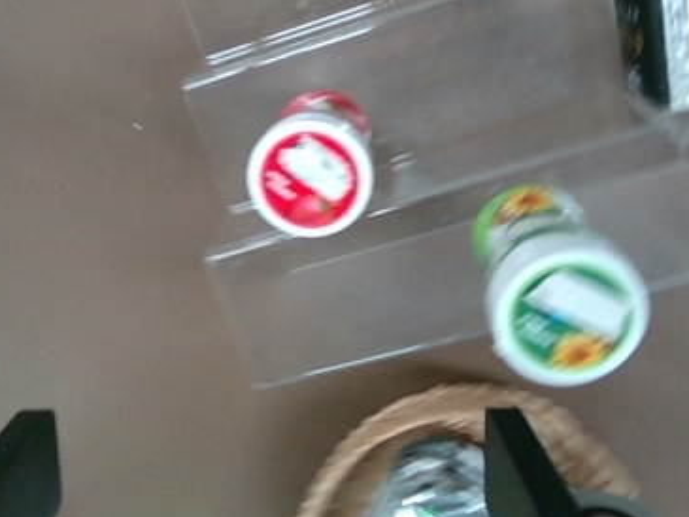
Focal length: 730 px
[INFO] the green gum seen at (565, 299) left or right of hand: right
[INFO] the green gum seen at (565, 299) distance from lens: 0.265 metres
